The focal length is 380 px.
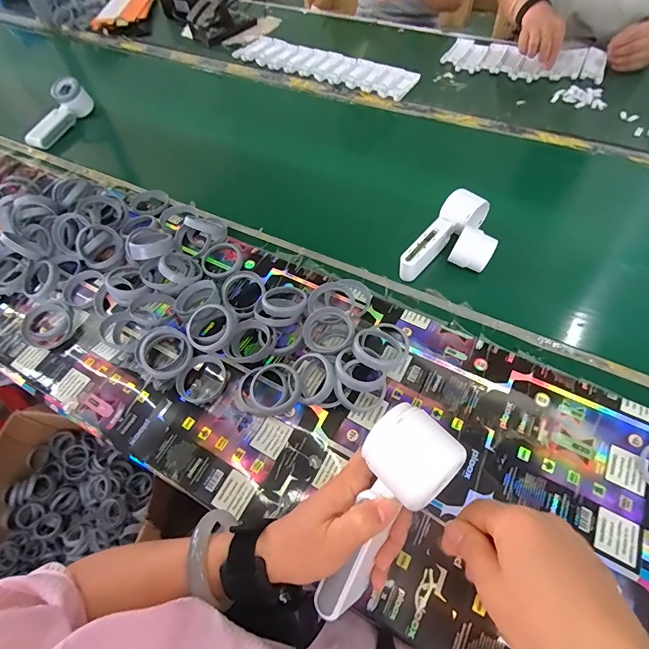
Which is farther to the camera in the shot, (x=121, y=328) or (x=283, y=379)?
(x=121, y=328)

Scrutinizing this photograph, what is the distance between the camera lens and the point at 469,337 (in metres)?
0.474

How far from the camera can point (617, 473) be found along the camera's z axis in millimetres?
389

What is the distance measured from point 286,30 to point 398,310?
38.88 inches

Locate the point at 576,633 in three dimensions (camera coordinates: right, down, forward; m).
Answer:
(0.118, 0.144, 0.179)

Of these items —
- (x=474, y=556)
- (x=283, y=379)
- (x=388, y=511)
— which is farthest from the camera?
(x=283, y=379)

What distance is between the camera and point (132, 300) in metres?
0.521

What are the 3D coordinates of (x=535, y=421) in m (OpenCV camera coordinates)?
(0.231, 0.106, 0.421)

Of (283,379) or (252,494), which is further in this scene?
(283,379)

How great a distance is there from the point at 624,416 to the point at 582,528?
0.131 meters

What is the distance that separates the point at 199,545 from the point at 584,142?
0.828 meters

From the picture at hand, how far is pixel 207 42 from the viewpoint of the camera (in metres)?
0.956

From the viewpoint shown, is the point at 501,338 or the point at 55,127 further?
the point at 55,127

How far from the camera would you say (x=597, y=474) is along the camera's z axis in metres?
0.390

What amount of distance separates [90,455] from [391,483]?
3.433 ft

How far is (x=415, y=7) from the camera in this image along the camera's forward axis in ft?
3.279

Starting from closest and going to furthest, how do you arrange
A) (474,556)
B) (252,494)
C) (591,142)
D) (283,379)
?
(474,556), (252,494), (283,379), (591,142)

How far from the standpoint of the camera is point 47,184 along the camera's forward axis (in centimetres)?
70.9

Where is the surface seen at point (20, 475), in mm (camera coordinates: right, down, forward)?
(-808, 401, 1021)

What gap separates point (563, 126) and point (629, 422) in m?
0.546

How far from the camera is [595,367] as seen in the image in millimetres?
450

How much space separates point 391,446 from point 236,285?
0.355 meters

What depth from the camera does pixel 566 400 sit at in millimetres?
425
